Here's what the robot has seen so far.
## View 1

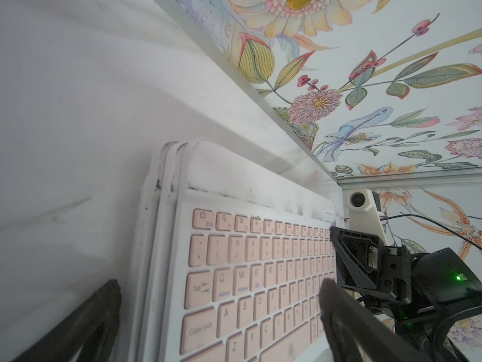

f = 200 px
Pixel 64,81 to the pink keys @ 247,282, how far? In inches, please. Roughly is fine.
approximately 5 inches

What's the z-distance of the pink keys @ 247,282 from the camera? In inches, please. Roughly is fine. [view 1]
approximately 5 inches

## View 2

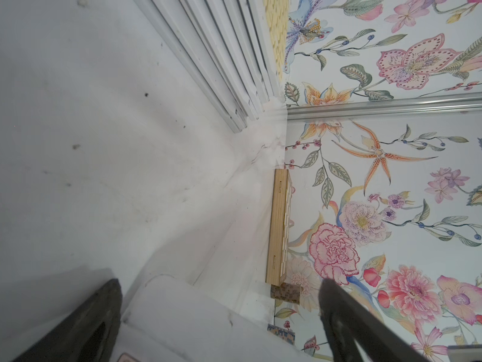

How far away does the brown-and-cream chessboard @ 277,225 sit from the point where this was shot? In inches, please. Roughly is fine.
approximately 18 inches

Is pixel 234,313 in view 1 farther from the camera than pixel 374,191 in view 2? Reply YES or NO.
NO

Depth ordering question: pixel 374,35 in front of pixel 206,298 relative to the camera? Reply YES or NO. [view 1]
NO

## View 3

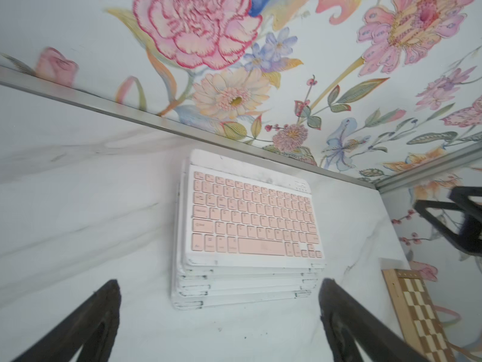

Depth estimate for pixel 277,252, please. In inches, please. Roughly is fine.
approximately 12 inches

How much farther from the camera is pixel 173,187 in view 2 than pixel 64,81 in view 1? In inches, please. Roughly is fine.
2 inches

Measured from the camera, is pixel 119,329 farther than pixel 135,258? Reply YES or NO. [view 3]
NO

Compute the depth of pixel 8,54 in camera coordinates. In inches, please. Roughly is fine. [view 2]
approximately 2 inches

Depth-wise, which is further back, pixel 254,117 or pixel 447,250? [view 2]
pixel 447,250

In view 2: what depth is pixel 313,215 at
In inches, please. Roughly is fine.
approximately 27 inches

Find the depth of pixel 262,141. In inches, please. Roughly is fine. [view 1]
approximately 9 inches

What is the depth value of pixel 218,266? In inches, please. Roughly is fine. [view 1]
approximately 4 inches

